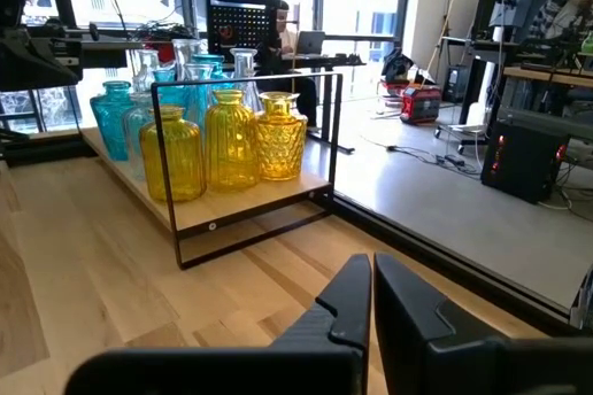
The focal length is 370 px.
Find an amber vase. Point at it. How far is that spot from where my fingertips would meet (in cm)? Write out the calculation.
Where the fingertips would meet: pixel (371, 267), depth ≈ 10.9 cm
Amber vase: pixel (278, 125), depth ≈ 44.6 cm
Forward = object depth − fingertip depth = 44.6 − 10.9 = 33.7 cm
Right of the fingertips ≈ -7.9 cm
Down from the fingertips ≈ -11.3 cm
Straight-line distance = √(forward² + right² + down²) = √(33.7² + (-7.9)² + (-11.3)²) = 36.4 cm
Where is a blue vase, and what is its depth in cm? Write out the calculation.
Pixel: (110, 105)
Edge pixels: (111, 82), (111, 157)
Size in the image = 157 − 82 = 75 px
Physical size ≈ 9.9 cm
Depth = focal length × physical size / size in the image = 370 × 9.9 / 75 = 48.8 cm
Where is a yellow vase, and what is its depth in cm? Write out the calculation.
Pixel: (232, 171)
Edge pixels: (232, 90), (232, 190)
Size in the image = 190 − 90 = 100 px
Physical size ≈ 11.2 cm
Depth = focal length × physical size / size in the image = 370 × 11.2 / 100 = 41.4 cm
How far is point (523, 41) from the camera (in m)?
2.921
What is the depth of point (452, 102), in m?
5.440
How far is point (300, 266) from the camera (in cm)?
38.8
